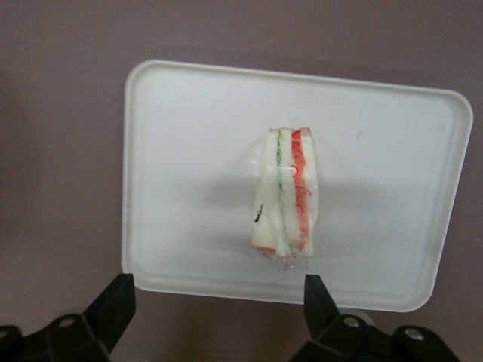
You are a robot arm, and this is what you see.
[request] Compute the real length of the tray. Give it in centimetres. Just the number.
[reply] 38.5
[request] Width of the tray please. Give it in centimetres. Just the number.
[reply] 27.0
